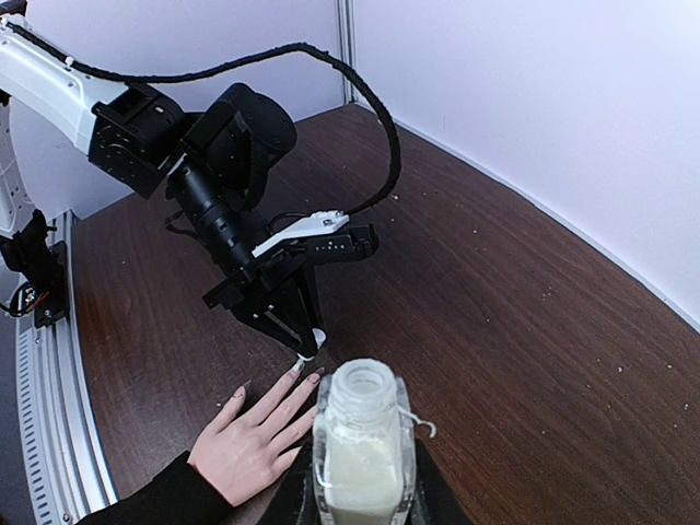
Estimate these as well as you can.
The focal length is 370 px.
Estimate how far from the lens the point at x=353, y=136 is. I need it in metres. Approx. 0.735 m.
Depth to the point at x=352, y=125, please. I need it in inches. Approx. 30.4 in.
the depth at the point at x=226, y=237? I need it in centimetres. Approx. 28.9 cm.
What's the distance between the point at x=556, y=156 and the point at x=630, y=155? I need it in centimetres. Approx. 13.1 cm.
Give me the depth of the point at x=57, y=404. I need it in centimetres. Approx. 34.1 cm.
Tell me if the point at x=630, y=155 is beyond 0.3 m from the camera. Yes.
